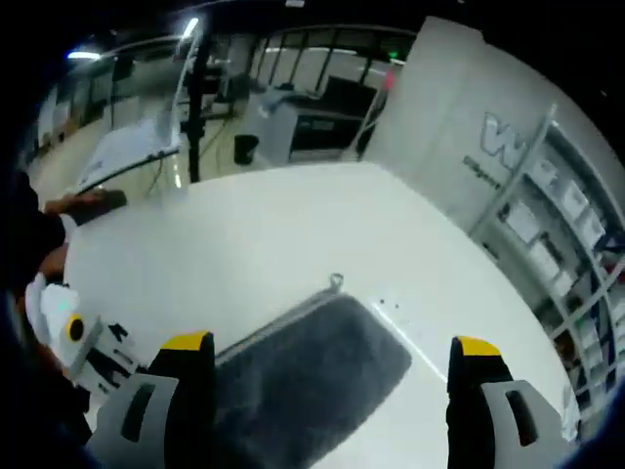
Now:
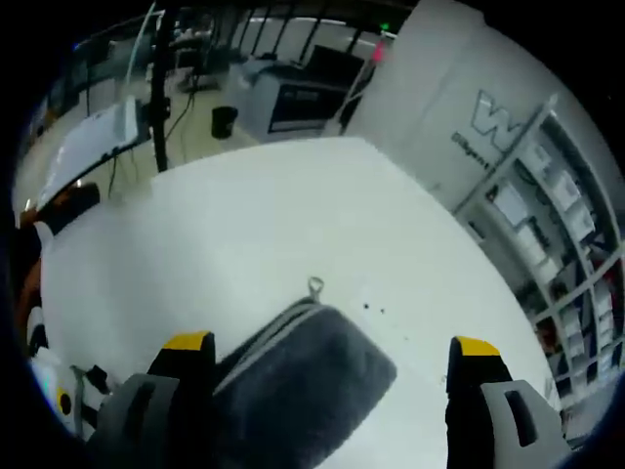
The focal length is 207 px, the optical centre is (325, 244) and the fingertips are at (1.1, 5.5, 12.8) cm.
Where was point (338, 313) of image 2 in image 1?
[355, 300]
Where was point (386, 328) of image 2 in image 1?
[400, 322]
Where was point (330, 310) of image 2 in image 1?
[348, 297]
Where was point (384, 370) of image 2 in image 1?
[398, 356]
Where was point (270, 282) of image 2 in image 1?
[294, 275]
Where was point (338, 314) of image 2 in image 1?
[355, 301]
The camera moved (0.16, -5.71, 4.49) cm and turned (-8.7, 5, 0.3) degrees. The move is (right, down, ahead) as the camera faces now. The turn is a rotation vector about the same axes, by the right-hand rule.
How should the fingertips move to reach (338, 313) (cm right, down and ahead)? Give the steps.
Same point in image 1: (355, 300)
Lens distortion: small
With the camera's turn undone = (355, 300) rotated by (8.7, -5, -0.3) degrees = (336, 267)
Parallax in y = 267 - 313 = -46 px
Pixels from centre = 267 - 244 = 23 px
Depth = (focal length × move down - pixels from centre × move ahead) / parallax = (207 × (-5.71) - 23 × 4.49) / (-46) = (-1181.97 - 103.27) / (-46) = -1285.24 / (-46) = 27.9 cm
Right of the camera ≈ 1.8 cm
Down from the camera ≈ 9.6 cm
Offset = (right, down, depth) - fingertips = (1.8, 9.6, 27.9) - (1.1, 5.5, 12.8) = (0.7, 4.1, 15.1) cm
Is that point where the fingertips would close? no
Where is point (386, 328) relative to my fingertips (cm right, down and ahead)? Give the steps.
Same point in image 1: (400, 322)
Lens distortion: small
With the camera's turn undone = (400, 322) rotated by (8.7, -5, -0.3) degrees = (378, 286)
Parallax in y = 286 - 328 = -42 px
Pixels from centre = 286 - 244 = 42 px
Depth = (focal length × move down - pixels from centre × move ahead) / parallax = (207 × (-5.71) - 42 × 4.49) / (-42) = (-1181.97 - 188.58) / (-42) = -1370.55 / (-42) = 32.6 cm
Right of the camera ≈ 10.4 cm
Down from the camera ≈ 14.6 cm
Offset = (right, down, depth) - fingertips = (10.4, 14.6, 32.6) - (1.1, 5.5, 12.8) = (9.3, 9.1, 19.8) cm
Is that point where the fingertips would close? no
